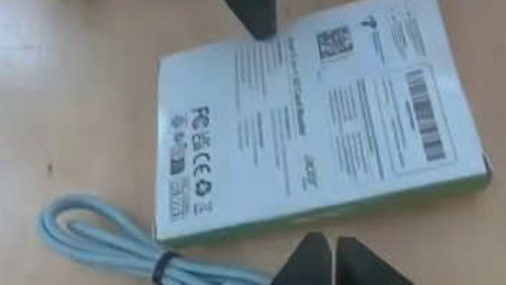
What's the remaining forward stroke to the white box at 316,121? Approx. 7.6 centimetres.
